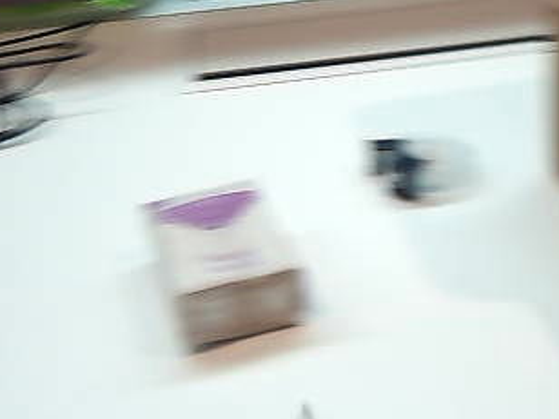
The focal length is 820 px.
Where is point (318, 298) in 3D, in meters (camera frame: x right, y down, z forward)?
(0.017, 0.038, 0.359)

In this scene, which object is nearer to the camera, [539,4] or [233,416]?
[233,416]

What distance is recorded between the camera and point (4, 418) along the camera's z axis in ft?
1.057

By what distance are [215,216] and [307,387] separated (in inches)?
3.49

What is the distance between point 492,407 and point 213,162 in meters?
0.226

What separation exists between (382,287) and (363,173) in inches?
3.81

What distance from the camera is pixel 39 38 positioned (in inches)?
25.61

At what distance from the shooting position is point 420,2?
652 mm

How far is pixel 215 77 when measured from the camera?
1.854ft

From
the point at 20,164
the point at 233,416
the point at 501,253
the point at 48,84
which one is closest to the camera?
the point at 233,416

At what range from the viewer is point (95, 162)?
0.479 metres

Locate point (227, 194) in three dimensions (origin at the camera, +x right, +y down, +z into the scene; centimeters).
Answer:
(-2.3, -0.7, 37.7)

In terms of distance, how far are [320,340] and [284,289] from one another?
25 millimetres

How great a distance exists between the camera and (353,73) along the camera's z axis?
21.56 inches

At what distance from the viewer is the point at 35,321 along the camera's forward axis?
36.7cm

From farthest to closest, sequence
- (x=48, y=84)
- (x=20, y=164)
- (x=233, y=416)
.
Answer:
1. (x=48, y=84)
2. (x=20, y=164)
3. (x=233, y=416)

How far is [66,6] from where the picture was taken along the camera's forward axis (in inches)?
27.29

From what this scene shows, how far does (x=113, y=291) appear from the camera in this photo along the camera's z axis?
0.380m

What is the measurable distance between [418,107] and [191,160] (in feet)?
0.464

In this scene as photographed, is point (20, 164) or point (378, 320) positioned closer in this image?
point (378, 320)

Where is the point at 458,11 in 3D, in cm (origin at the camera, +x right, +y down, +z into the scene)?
(14.0, -15.5, 62.9)

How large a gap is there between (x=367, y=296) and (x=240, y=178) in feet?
0.405
